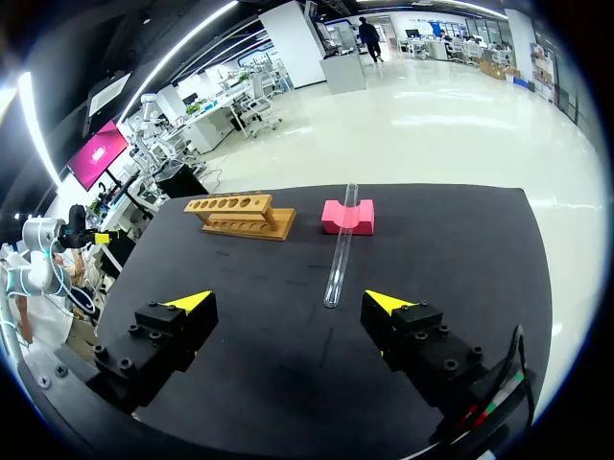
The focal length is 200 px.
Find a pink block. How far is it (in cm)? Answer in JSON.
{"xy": [361, 216], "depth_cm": 29.1}
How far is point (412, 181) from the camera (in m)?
1.379
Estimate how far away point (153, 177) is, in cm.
234.9
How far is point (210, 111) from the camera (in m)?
2.926
